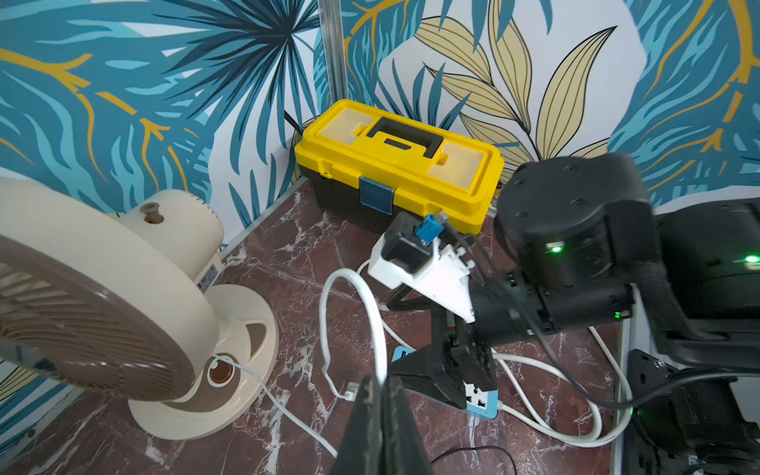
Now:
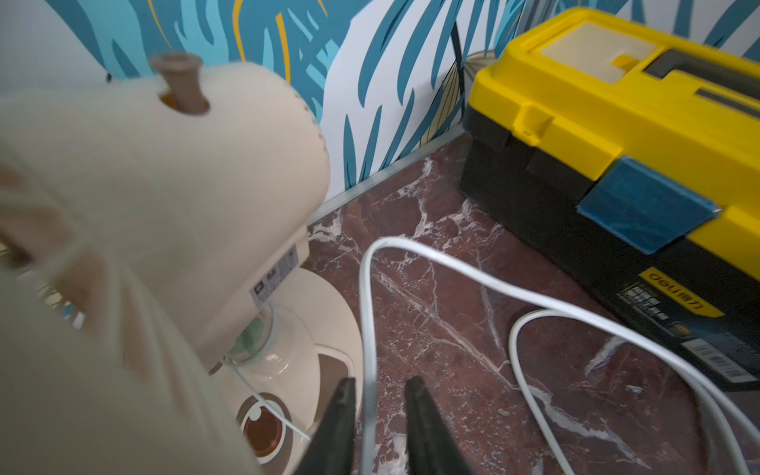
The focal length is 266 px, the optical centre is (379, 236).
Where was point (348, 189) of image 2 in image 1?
[247, 227]
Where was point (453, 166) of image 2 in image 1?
[314, 192]
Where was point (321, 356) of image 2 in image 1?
[247, 325]
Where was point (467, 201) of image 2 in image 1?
[325, 212]
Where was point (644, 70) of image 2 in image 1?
[367, 133]
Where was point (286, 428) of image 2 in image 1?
[235, 368]
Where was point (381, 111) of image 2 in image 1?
[253, 173]
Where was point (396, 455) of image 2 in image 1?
[302, 357]
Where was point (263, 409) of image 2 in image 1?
[219, 361]
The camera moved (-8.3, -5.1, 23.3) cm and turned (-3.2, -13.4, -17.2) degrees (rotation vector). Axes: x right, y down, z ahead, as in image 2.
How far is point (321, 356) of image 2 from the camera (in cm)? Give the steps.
Same point in image 1: (247, 325)
Lens distortion: small
Corrected for the turn = (247, 325) rotated by (3.2, 13.4, 17.2) degrees = (302, 272)
Disparity in y = 272 - 356 = -84 px
Pixels from centre = 272 - 236 = 36 px
Depth = (focal length × move down - pixels from centre × move ahead) / disparity = (266 × (-5.1) - 36 × 23.3) / (-84) = (-1356.6 - 838.8) / (-84) = -2195.4 / (-84) = 26.1 cm
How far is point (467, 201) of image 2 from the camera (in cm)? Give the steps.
Same point in image 1: (325, 212)
Lens distortion: small
Corrected for the turn = (325, 212) rotated by (3.2, 13.4, 17.2) degrees = (398, 192)
Disparity in x = 398 - 467 = -69 px
Pixels from centre = 398 - 379 = 19 px
Depth = (focal length × move right - pixels from centre × move ahead) / disparity = (266 × (-8.3) - 19 × 23.3) / (-69) = (-2207.8 - 442.7) / (-69) = -2650.5 / (-69) = 38.4 cm
